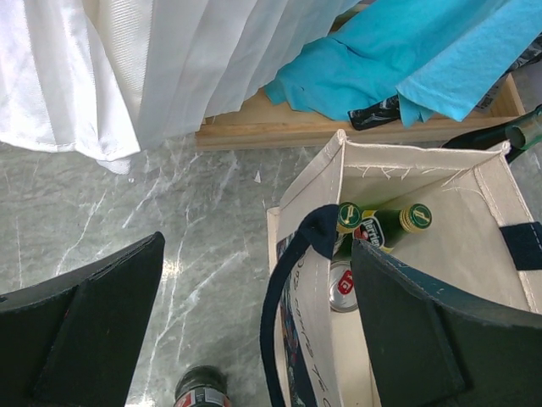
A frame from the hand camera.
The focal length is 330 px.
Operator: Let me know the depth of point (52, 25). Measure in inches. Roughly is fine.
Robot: 5
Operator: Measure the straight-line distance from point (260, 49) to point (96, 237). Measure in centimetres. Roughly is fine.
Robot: 31
